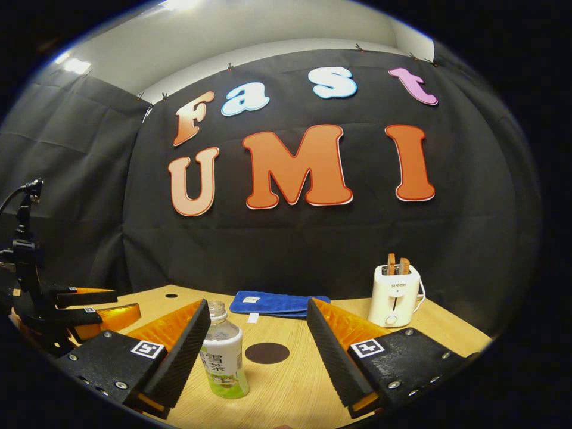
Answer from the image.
Between the blue cloth at (279, 302) and the toaster at (396, 294), the one lying at greater depth is the blue cloth.
The range from the camera to the dark round coaster at (267, 353) is 307 mm.
Between point (197, 317) and point (332, 123), the greater distance from the camera belongs to point (332, 123).
From where the picture was taken, point (127, 193) is about 871 mm away.
The depth of point (390, 258) is 457 mm.
The direct distance between the toaster at (396, 294) and the blue cloth at (279, 302) works out to 362 mm.
Comparing how far point (241, 171) and point (366, 225) are from the camera, the nearer is point (366, 225).
The distance from the camera to point (179, 249) comes out to 740 mm.
